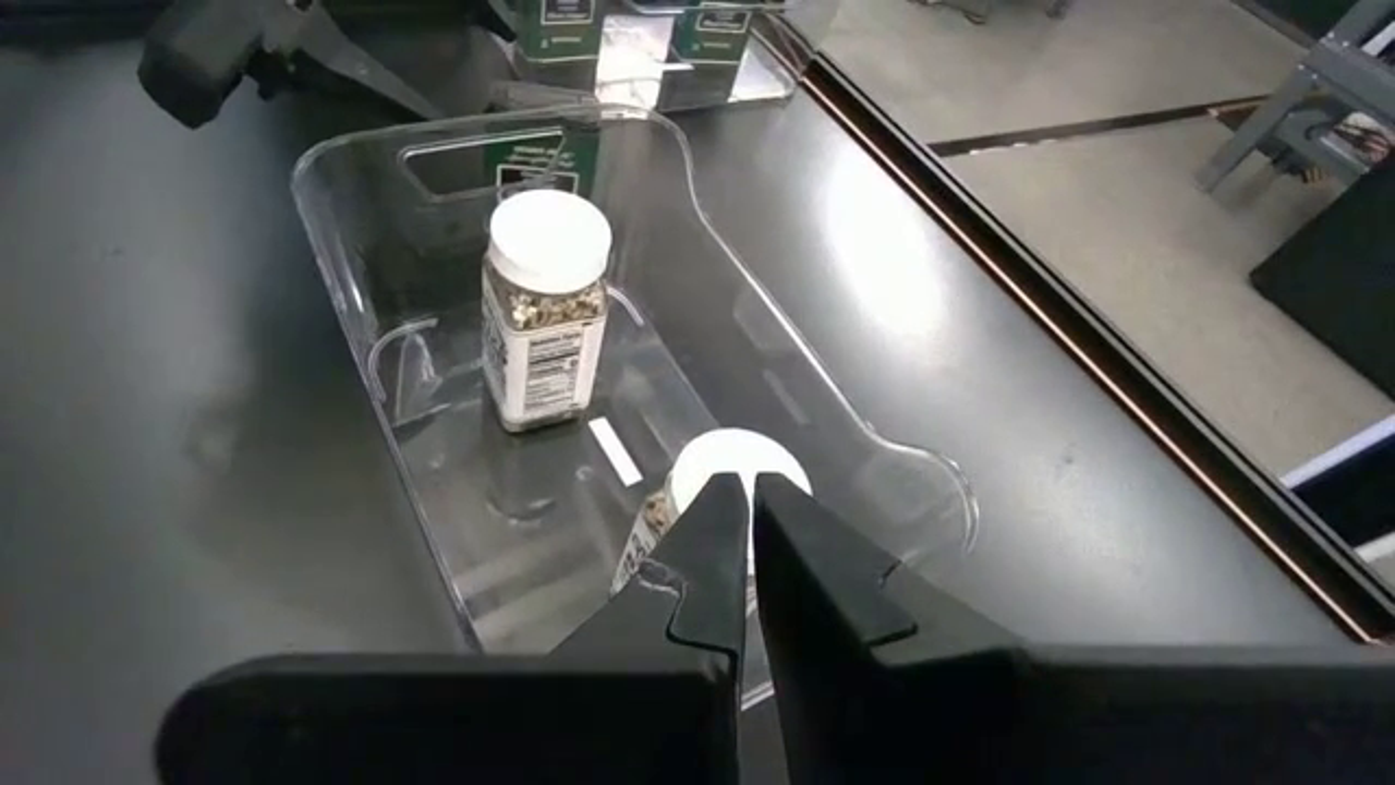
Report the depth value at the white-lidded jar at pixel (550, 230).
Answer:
27.0 cm
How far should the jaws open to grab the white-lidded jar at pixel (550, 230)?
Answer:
4.9 cm
